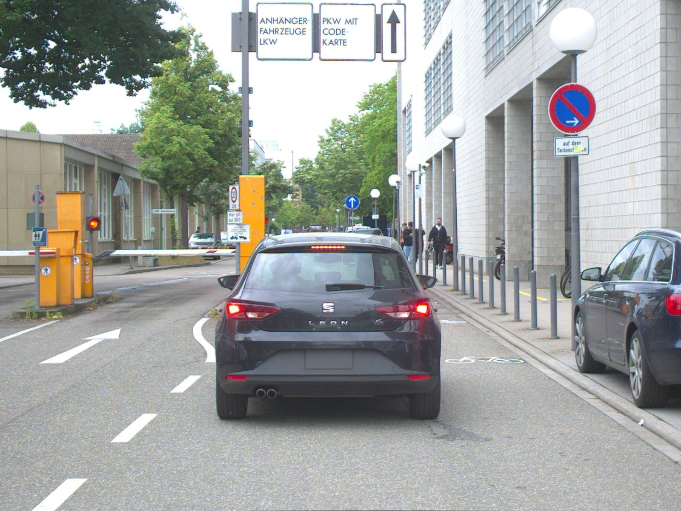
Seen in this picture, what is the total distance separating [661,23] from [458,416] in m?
11.3

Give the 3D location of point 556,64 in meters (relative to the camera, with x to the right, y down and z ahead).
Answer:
(4.70, -4.12, 31.65)

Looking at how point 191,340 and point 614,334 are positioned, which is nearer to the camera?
point 614,334

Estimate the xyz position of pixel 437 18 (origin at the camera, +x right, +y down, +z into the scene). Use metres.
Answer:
(4.68, -11.42, 70.54)

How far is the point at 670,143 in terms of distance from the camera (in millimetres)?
20744

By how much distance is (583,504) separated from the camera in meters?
8.12

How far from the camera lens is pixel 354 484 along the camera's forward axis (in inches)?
344

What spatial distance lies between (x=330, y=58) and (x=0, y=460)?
1765 cm

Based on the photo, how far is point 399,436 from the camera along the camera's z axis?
34.9ft

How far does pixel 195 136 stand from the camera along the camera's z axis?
67510 mm

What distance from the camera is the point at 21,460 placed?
9.59 metres

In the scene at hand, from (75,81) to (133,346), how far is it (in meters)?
23.9

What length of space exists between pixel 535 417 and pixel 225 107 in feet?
189

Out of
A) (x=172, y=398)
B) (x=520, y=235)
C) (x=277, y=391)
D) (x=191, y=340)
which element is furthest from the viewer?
(x=520, y=235)

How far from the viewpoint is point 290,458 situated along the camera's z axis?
9.68m

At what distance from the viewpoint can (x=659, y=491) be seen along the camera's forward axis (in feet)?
28.1

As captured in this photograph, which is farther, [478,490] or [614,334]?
[614,334]

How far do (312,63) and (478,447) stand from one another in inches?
671

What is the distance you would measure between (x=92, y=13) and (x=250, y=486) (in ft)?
98.2

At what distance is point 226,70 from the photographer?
69.5 meters

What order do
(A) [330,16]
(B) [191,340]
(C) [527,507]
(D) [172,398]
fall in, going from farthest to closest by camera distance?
(A) [330,16]
(B) [191,340]
(D) [172,398]
(C) [527,507]

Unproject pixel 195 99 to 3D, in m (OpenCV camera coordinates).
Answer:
(-6.70, -7.12, 67.33)
